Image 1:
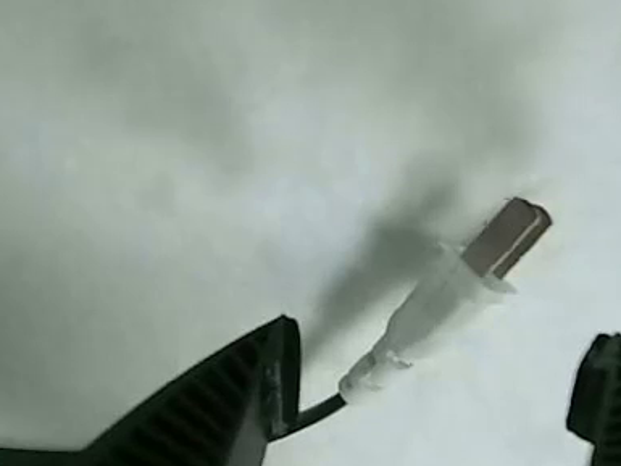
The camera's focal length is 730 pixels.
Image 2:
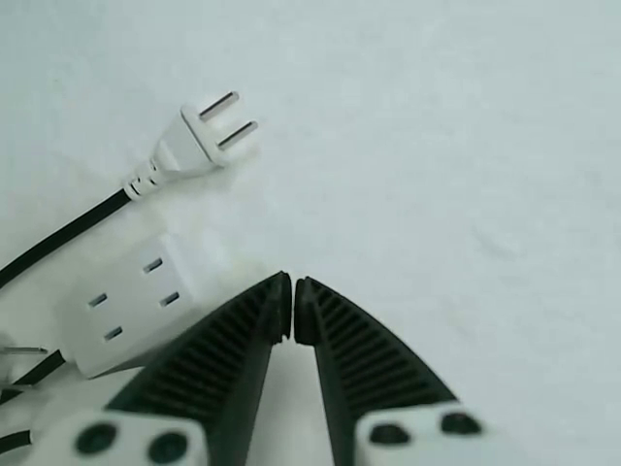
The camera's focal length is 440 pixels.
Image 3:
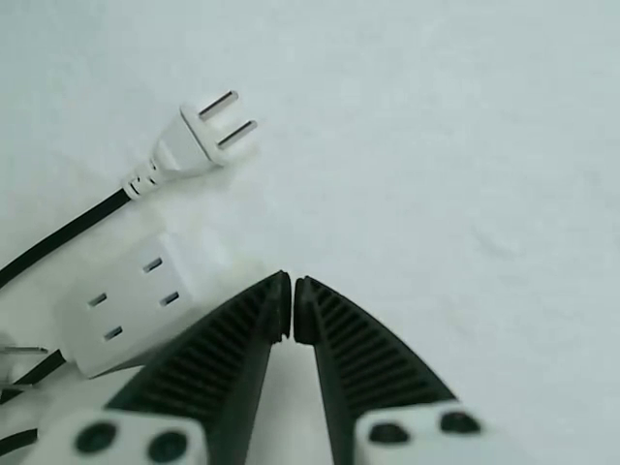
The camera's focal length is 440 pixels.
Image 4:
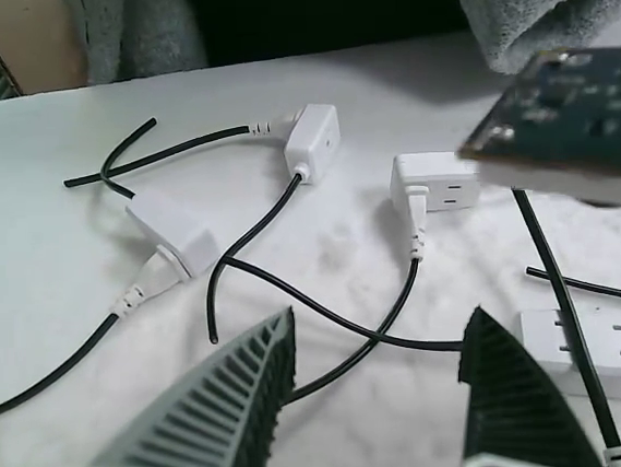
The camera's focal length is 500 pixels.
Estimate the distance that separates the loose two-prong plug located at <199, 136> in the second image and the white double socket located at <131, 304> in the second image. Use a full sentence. The actual distance between the loose two-prong plug located at <199, 136> in the second image and the white double socket located at <131, 304> in the second image is close to 6.0cm.
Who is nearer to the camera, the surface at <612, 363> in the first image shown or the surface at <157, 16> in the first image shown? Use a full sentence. Checking the surface at <612, 363> in the first image shown against the surface at <157, 16> in the first image shown, the one with less depth is the surface at <612, 363> in the first image shown.
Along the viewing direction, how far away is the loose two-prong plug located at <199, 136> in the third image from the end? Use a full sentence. From where the picture was taken, the loose two-prong plug located at <199, 136> in the third image from the end is about 15.2cm away.
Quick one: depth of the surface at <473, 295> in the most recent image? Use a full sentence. The distance from the camera to the surface at <473, 295> in the most recent image is 21.4cm.
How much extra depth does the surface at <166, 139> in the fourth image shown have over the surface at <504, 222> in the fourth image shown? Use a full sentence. The surface at <166, 139> in the fourth image shown is farther from the camera than the surface at <504, 222> in the fourth image shown by 9.5cm.
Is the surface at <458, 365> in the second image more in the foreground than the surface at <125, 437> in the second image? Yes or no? no
